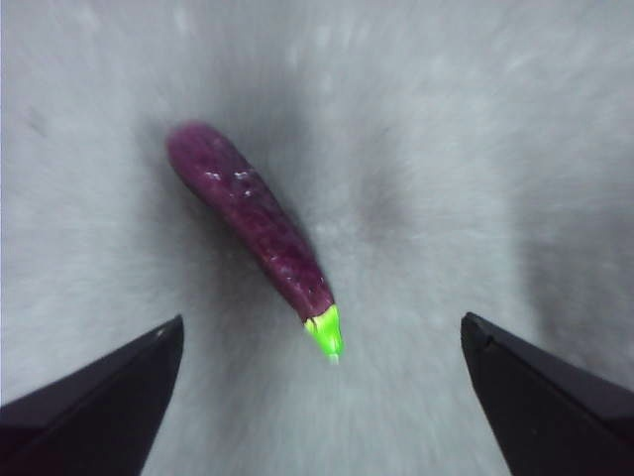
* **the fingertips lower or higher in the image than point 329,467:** higher
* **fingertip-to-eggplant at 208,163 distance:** 7.2 inches
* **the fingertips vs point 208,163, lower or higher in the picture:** lower
